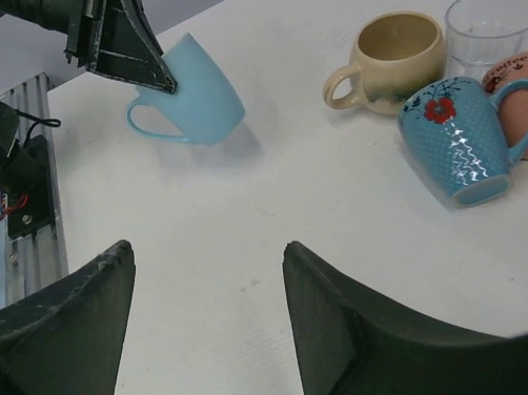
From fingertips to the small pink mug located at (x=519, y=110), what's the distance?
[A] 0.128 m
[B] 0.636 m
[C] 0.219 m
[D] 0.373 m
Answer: [D] 0.373 m
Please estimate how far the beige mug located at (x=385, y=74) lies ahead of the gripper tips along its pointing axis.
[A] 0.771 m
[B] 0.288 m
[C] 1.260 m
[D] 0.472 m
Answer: [B] 0.288 m
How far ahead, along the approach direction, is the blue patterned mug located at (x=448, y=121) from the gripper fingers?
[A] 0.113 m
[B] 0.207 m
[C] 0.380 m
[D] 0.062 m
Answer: [B] 0.207 m
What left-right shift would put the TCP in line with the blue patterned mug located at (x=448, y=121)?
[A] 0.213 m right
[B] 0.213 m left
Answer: [A] 0.213 m right
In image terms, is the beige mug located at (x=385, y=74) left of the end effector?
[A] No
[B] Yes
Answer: [A] No
